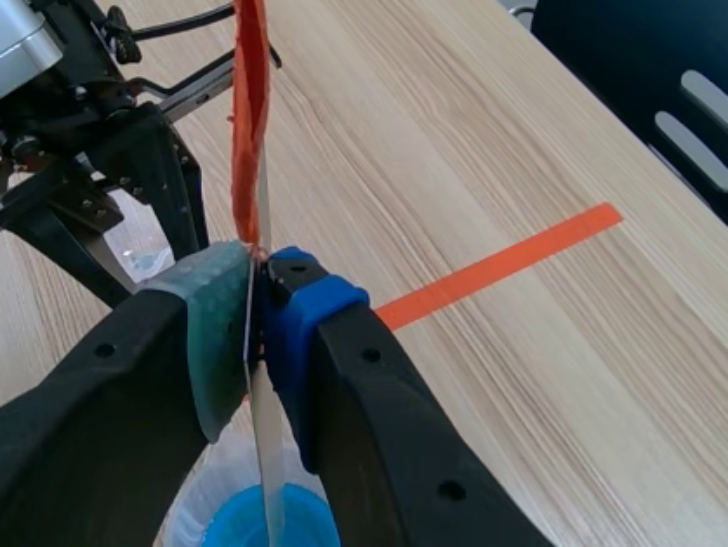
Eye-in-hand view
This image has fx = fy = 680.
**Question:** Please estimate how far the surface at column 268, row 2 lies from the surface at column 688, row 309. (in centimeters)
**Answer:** Roughly 45.3 cm in a straight line.

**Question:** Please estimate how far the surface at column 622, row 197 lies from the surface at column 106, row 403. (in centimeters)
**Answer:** Roughly 51.3 cm in a straight line.

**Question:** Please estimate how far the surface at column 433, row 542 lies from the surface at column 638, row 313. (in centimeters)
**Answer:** Roughly 45.9 cm in a straight line.

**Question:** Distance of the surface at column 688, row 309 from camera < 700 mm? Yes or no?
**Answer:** Yes.

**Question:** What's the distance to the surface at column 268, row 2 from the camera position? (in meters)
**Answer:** Estimated at 0.638 m.

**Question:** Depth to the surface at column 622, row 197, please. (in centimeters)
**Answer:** Estimated at 53.2 cm.

